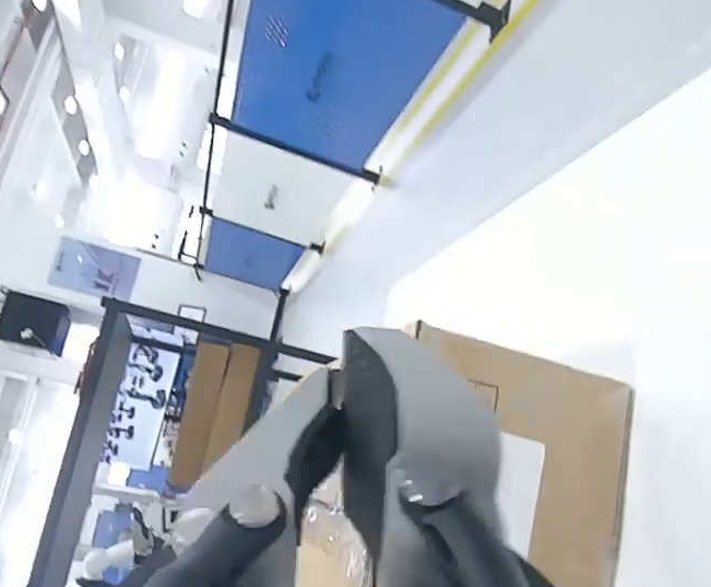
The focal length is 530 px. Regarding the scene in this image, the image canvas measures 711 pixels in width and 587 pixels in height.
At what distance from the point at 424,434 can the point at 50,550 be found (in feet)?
3.455

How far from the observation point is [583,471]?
328 millimetres

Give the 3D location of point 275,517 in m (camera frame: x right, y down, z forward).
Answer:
(-0.012, 0.034, 0.078)

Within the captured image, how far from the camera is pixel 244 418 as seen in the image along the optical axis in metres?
1.044

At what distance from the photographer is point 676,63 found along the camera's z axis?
4.236 ft

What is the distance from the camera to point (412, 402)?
0.307 feet

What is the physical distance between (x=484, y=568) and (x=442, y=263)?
2.260 ft

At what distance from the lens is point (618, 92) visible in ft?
4.832

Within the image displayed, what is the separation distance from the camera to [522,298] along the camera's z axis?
52.3 centimetres

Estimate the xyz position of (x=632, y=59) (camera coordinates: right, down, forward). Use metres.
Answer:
(0.761, -0.634, 1.456)

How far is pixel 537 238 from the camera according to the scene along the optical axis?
0.528m

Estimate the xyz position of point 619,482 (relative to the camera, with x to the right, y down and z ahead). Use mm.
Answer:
(174, 126, 335)

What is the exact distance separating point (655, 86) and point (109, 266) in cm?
365.7

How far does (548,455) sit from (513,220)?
320 mm

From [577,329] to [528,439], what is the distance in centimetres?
14.4

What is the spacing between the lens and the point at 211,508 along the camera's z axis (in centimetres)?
8.5

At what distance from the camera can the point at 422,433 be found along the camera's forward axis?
89mm
